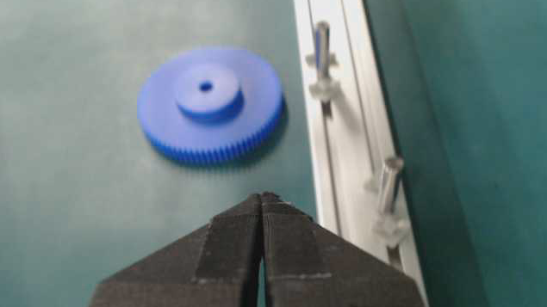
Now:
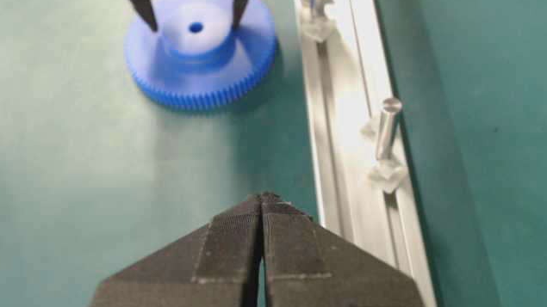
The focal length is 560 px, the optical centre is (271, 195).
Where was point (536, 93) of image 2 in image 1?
[534, 153]
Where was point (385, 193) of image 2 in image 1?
[388, 247]
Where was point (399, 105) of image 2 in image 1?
[401, 162]
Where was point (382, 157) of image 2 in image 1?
[385, 213]
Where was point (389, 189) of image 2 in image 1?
[392, 244]
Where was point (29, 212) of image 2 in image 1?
[38, 262]
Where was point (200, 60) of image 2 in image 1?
[209, 117]
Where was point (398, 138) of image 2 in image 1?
[400, 195]
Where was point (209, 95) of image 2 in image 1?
[218, 150]
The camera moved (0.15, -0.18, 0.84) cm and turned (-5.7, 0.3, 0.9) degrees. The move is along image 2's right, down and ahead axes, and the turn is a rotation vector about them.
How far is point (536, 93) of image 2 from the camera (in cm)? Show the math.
In image 1: (534, 153)
Lens distortion: small
Corrected for the turn = (534, 153) rotated by (5.7, -0.3, -0.9) degrees = (533, 92)
Parallax in x = 533 - 536 = -3 px, too small to triangulate
Estimated depth ≈ 39.1 cm
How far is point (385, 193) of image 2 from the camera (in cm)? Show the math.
In image 1: (388, 247)
Lens distortion: small
Corrected for the turn = (388, 247) rotated by (5.7, -0.3, -0.9) degrees = (385, 189)
Parallax in y = 189 - 193 = -4 px, too small to triangulate
Estimated depth ≈ 34.7 cm
